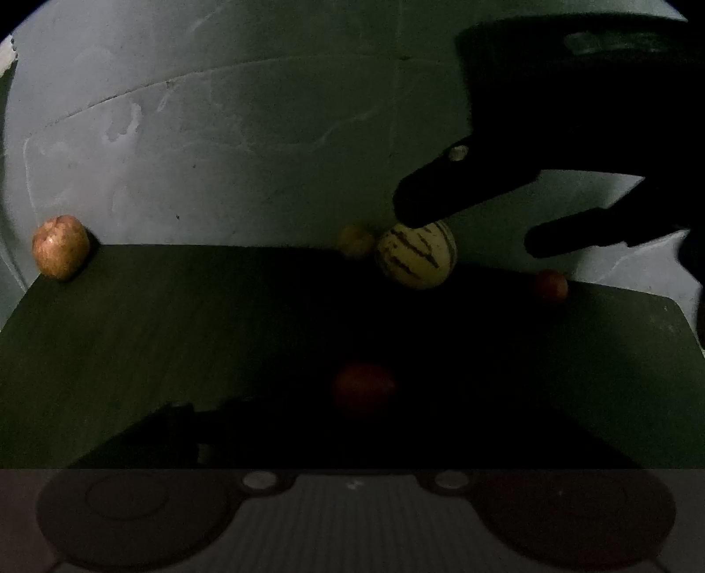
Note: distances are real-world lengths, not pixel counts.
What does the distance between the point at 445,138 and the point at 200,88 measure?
16.1 cm

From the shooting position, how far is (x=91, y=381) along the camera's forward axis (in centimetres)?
15.7

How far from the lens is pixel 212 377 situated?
167mm

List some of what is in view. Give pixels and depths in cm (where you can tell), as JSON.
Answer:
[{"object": "reddish apple", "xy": [61, 247]}, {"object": "small yellow fruit", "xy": [356, 240], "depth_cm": 21.7}, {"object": "dark table", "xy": [176, 335], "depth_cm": 18.6}, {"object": "dark red fruit", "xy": [365, 388], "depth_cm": 13.8}, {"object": "grey wall", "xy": [265, 132], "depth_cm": 18.4}, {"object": "pale yellow striped melon", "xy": [417, 256], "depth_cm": 18.6}]

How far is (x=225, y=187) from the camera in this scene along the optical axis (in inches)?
8.46

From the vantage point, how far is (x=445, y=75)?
14.8 cm

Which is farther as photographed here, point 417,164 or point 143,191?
point 143,191

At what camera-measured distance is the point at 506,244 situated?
0.23 meters

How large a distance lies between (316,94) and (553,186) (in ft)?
0.56

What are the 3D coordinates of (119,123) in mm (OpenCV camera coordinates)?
(-181, -139, 170)

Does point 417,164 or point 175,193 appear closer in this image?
point 417,164

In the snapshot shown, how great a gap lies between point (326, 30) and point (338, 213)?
0.419 feet

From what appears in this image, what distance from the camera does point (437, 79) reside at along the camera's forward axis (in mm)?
151

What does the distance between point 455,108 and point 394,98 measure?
0.123 feet

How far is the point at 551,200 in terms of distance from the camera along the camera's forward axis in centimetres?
19.6

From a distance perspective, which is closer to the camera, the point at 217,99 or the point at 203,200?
the point at 217,99

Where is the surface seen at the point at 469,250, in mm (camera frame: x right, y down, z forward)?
(86, -42, 237)

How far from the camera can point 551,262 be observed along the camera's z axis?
234mm
